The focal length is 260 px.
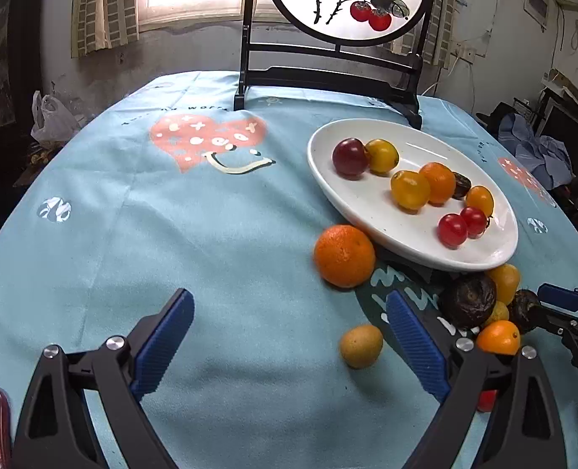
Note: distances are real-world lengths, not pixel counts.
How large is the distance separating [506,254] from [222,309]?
0.238 metres

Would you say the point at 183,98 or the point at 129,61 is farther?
the point at 129,61

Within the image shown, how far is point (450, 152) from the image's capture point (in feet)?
1.009

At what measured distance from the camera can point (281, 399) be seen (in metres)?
0.124

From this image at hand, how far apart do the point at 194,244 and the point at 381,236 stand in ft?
0.450

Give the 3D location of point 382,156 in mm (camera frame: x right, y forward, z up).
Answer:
(100, 255, 82)

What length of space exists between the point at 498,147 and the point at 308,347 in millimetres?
605

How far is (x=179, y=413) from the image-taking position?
0.356 feet

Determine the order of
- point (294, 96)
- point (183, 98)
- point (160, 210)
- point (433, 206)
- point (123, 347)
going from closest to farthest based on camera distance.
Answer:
point (123, 347)
point (160, 210)
point (433, 206)
point (183, 98)
point (294, 96)

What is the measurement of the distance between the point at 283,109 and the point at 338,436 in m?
0.417

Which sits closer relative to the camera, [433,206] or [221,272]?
[221,272]

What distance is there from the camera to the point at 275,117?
13.78 inches

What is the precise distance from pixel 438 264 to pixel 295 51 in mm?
423

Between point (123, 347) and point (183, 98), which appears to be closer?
point (123, 347)

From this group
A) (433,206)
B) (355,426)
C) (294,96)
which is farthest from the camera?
(294,96)

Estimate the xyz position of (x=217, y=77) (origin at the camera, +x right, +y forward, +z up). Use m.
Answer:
(-0.171, 0.514, 0.371)

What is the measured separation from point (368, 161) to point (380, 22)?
0.329 meters

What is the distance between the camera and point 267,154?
0.287 metres

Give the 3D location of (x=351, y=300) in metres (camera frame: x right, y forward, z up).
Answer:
(0.044, 0.175, -0.047)

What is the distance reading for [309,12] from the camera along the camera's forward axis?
1.100ft

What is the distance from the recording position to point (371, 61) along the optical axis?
396 mm

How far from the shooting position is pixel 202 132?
11.75 inches

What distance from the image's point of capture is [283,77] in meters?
0.417
